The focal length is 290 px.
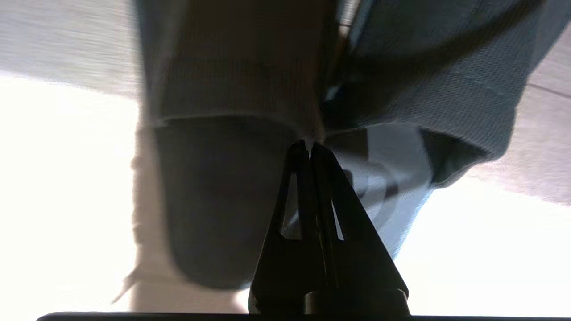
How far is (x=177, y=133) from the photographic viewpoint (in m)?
0.162

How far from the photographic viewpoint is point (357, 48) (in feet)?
0.508

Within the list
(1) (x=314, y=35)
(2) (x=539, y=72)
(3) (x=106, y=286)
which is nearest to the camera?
(1) (x=314, y=35)

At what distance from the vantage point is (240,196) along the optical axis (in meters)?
0.175

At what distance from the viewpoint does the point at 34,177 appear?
0.171 m

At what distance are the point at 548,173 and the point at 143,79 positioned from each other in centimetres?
26.8

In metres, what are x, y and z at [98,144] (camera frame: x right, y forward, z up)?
(-0.110, 0.167, 0.010)

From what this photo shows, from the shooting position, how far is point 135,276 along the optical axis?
0.202m

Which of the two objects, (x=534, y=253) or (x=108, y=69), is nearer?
(x=108, y=69)

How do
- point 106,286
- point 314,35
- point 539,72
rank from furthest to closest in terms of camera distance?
1. point 106,286
2. point 539,72
3. point 314,35

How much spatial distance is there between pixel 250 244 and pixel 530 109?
0.646 ft

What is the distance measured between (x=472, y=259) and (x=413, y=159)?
0.110 m

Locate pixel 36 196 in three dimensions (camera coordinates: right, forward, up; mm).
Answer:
(-154, 175, -22)

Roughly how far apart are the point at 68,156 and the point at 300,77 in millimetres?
142

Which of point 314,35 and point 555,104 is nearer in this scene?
point 314,35

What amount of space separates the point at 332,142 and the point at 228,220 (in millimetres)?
80

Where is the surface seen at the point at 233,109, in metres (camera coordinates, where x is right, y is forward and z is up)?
(-0.028, 0.150, 0.027)

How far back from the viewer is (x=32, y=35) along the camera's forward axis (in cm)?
14.5

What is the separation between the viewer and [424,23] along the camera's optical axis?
0.133m

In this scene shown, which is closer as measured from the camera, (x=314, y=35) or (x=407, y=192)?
(x=314, y=35)

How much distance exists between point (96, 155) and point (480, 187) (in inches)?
9.80

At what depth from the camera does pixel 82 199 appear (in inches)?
7.01

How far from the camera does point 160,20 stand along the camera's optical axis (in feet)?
0.480
